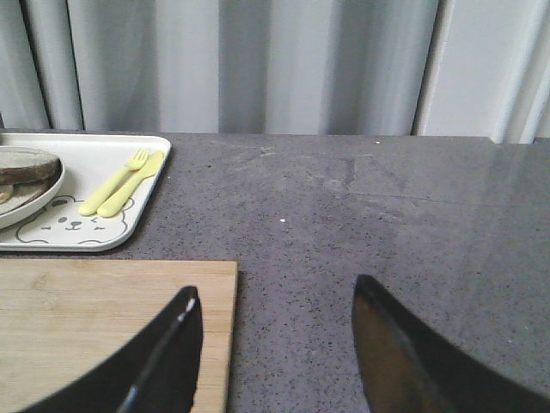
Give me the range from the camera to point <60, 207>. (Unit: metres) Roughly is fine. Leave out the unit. 0.49
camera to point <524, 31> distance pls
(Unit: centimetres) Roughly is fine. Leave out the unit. 61
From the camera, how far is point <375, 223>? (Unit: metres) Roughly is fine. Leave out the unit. 0.49
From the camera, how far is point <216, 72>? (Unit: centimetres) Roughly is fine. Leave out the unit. 67
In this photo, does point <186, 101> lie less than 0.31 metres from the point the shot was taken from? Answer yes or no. no
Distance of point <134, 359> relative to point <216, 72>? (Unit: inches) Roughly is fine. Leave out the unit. 25
